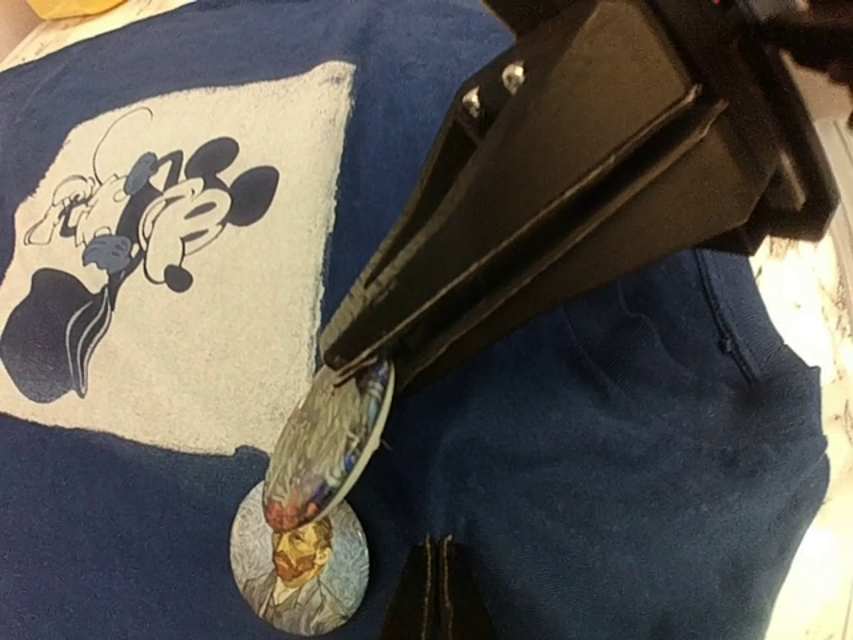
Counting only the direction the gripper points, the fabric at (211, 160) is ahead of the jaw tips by 0.120 meters.
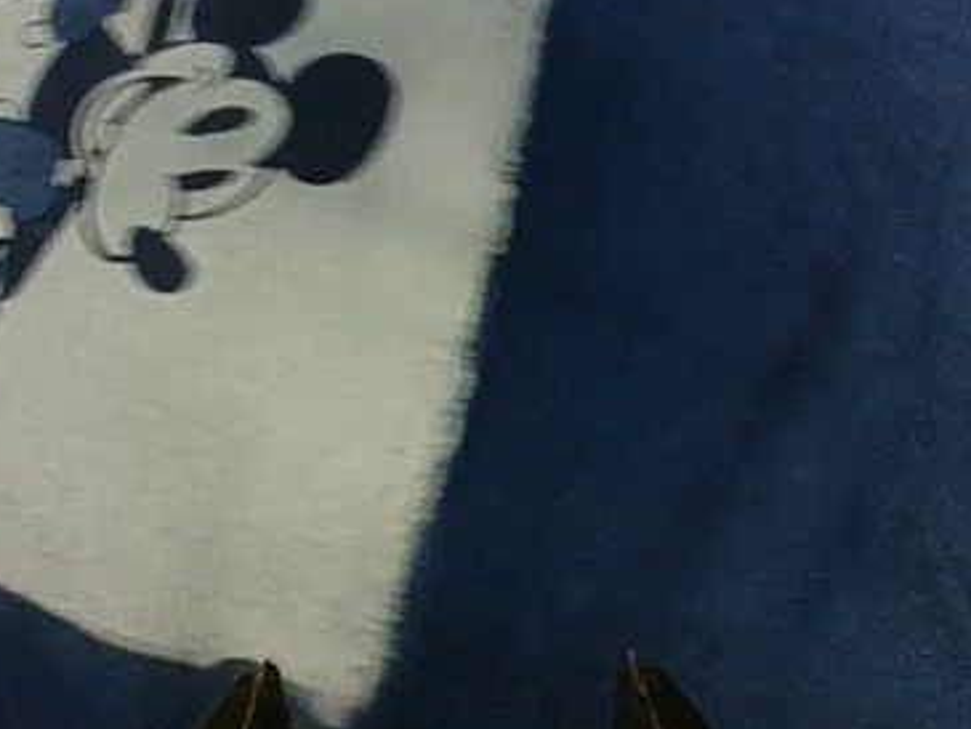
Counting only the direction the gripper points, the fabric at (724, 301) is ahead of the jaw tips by 0.070 meters.
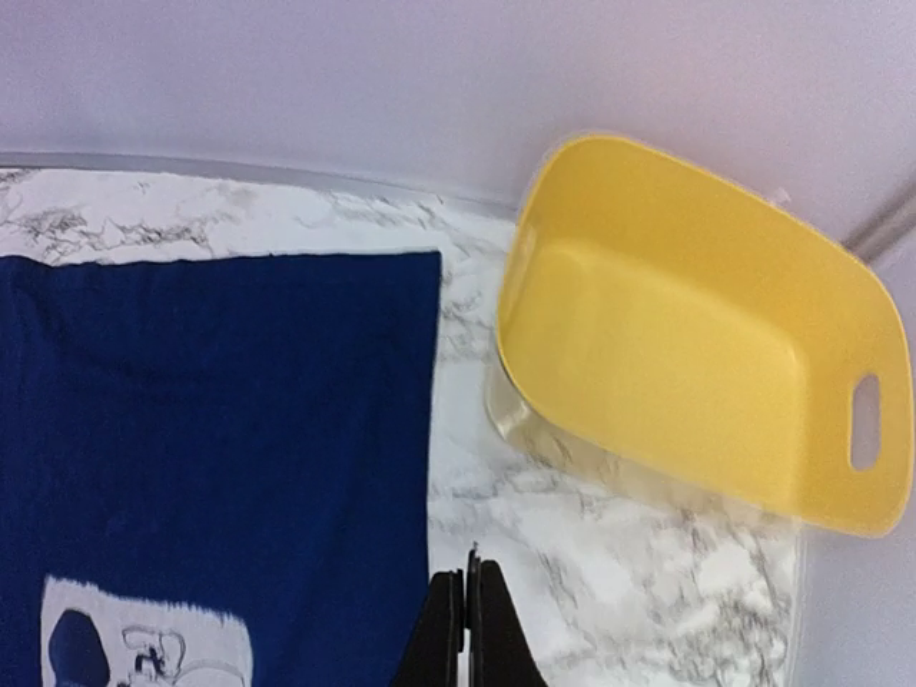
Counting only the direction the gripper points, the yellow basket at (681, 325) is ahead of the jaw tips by 0.284 meters.
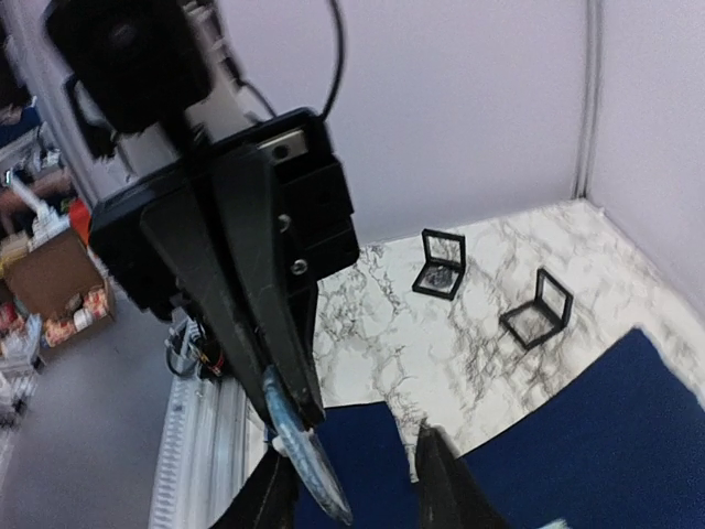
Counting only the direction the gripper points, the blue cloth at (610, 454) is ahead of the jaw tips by 0.130 meters.
